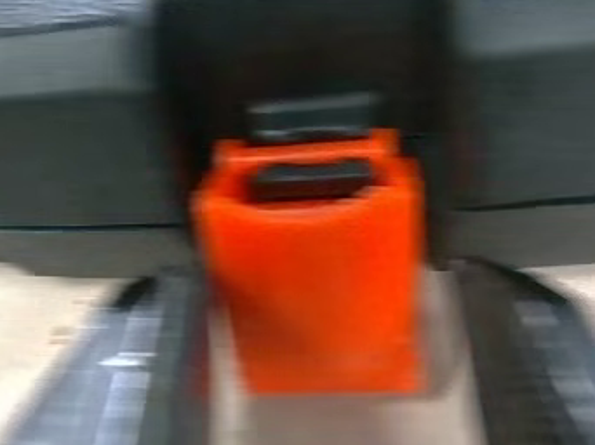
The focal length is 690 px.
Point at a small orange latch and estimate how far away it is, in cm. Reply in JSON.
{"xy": [310, 230], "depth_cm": 7.9}
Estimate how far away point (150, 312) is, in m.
0.076
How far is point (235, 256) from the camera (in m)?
0.084
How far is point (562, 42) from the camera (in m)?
0.074
